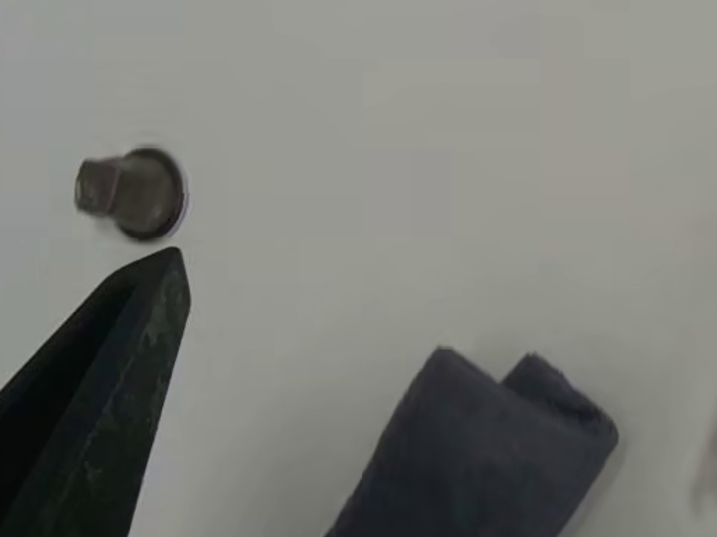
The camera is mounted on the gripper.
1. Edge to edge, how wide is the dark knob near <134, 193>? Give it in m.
~0.038 m
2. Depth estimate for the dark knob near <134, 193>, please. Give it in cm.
~32.2 cm
